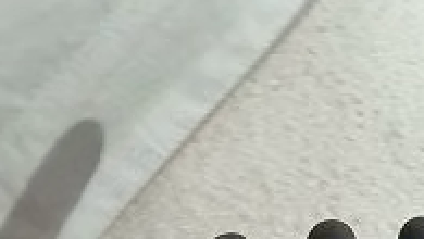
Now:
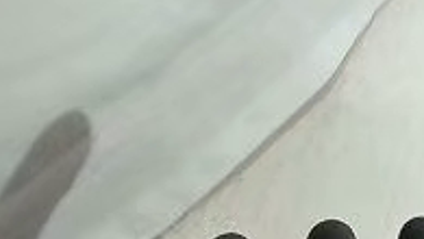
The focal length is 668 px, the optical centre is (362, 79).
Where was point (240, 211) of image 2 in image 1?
[325, 60]
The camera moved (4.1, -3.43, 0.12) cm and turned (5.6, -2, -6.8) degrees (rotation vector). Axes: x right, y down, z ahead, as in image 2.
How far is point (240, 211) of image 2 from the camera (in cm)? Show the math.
Same point in image 1: (325, 60)
Lens distortion: small
With the camera's turn undone = (325, 60) rotated by (-5.6, 2, 6.8) degrees = (347, 122)
Shift in x = 347 − 240 = 107 px
Pixels from centre = 347 − 362 = -15 px
Depth = (focal length × move right − pixels from centre × move ahead) ÷ shift = (668 × 4.1 − (-15) × 0.12) ÷ 107 = (2738.8 − (-1.8)) ÷ 107 = 2740.6 ÷ 107 = 25.6 cm
